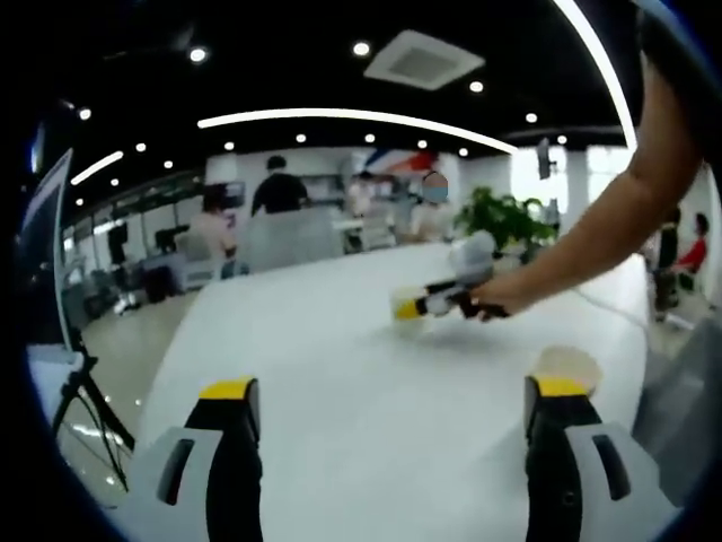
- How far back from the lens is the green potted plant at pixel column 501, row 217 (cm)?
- approx. 69.4 centimeters
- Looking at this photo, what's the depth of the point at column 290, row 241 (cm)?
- approx. 105.9 centimeters
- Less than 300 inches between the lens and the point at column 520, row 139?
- yes
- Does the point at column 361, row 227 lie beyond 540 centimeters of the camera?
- no
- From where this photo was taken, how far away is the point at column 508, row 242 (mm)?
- approx. 756 millimeters
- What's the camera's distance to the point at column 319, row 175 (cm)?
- approx. 479.7 centimeters
